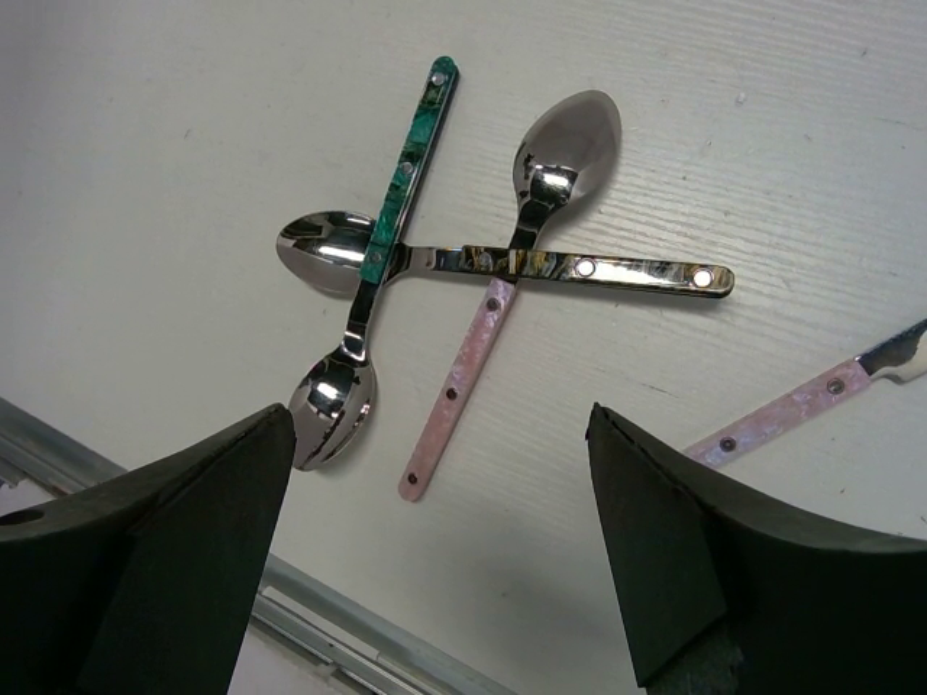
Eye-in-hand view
the pink handle @ [487, 322] horizontal side vs hand	Right.
the teal handle @ [442, 76] approach depth from fingertips	0.194 meters.
